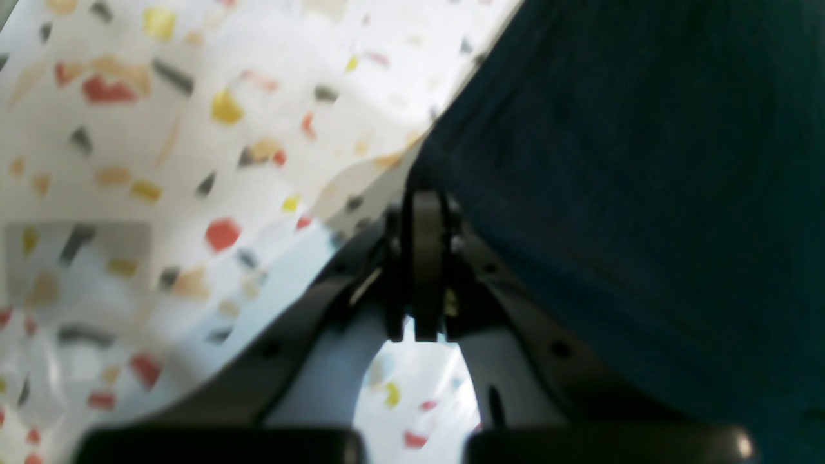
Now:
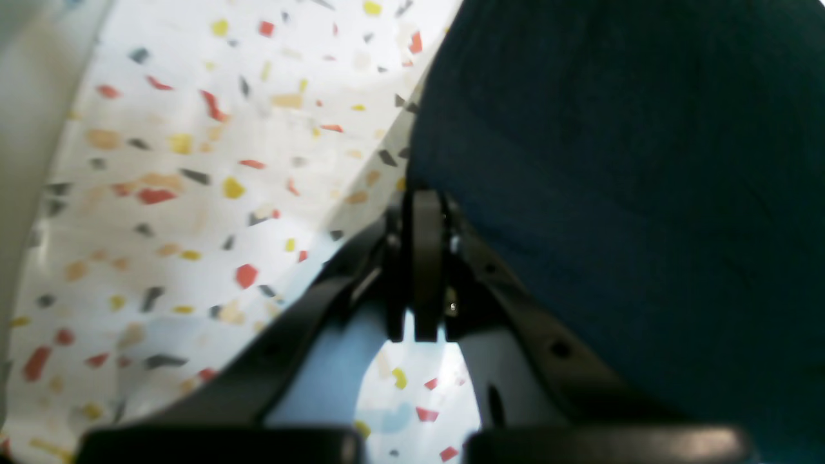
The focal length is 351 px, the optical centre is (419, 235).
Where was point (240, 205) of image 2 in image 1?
[232, 135]
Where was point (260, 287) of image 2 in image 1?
[239, 254]
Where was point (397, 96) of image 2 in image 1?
[465, 40]
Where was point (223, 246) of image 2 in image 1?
[199, 188]
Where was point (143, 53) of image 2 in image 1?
out of view
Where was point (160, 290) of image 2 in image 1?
[91, 231]
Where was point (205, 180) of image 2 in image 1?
[187, 87]
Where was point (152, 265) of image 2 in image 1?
[88, 195]
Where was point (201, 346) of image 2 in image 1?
[142, 320]
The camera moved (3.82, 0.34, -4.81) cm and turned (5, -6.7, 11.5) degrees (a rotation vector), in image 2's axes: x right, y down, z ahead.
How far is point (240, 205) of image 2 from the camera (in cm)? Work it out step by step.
Match in image 1: (232, 135)
Lens distortion: small
Without the rotation = (232, 135) rotated by (-5, 6.7, -11.5) degrees = (272, 204)
Shift in x = 272 − 240 = 32 px
Pixels from centre = 272 − 419 = -147 px
Depth = (focal length × move right − pixels from centre × move ahead) ÷ shift = (351 × 3.82 − (-147) × (-4.81)) ÷ 32 = (1340.82 − 707.07) ÷ 32 = 633.75 ÷ 32 = 19.8 cm
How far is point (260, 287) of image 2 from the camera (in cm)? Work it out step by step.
Match in image 1: (239, 254)
Lens distortion: small
Without the rotation = (239, 254) rotated by (-5, 6.7, -11.5) degrees = (296, 313)
Shift in x = 296 − 260 = 36 px
Pixels from centre = 296 − 419 = -123 px
Depth = (focal length × move right − pixels from centre × move ahead) ÷ shift = (351 × 3.82 − (-123) × (-4.81)) ÷ 36 = (1340.82 − 591.63) ÷ 36 = 749.19 ÷ 36 = 20.8 cm
